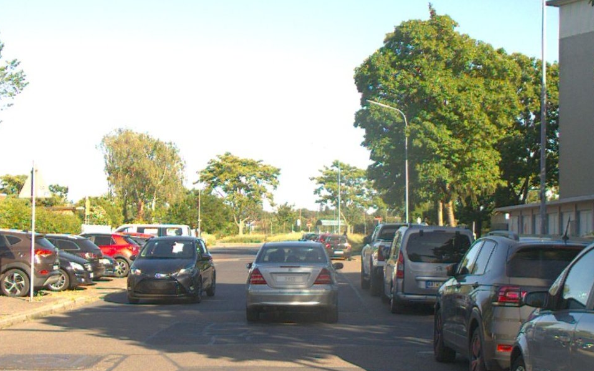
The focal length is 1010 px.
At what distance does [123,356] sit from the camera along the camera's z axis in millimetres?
12756

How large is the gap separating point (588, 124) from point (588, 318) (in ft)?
210

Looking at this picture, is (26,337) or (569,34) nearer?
(26,337)

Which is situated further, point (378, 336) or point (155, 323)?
point (155, 323)

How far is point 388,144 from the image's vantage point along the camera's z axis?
61.9 m

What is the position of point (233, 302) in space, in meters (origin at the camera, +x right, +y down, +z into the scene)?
(-1.46, 2.56, 22.95)

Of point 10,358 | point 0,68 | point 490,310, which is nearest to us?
point 490,310

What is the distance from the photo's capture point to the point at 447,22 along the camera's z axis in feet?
203

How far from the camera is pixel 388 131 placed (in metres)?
63.9

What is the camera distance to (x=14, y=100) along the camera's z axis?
32.6 metres

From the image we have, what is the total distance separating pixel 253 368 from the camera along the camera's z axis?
451 inches

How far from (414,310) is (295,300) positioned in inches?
185

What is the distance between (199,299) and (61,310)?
3.41 m

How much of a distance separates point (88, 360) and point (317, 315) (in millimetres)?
7750

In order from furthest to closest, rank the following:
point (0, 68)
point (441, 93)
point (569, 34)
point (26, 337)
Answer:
point (569, 34) → point (441, 93) → point (0, 68) → point (26, 337)

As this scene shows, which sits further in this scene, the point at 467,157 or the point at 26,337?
the point at 467,157

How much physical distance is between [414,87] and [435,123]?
8.20 ft

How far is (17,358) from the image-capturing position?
12347mm

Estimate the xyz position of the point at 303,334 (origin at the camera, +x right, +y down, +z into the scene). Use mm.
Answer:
(96, 2224, 15712)

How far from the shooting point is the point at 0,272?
24751 mm

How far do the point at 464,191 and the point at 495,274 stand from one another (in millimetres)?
64846

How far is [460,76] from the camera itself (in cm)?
6227

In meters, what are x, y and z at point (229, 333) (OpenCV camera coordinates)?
(-1.08, 2.26, 16.00)
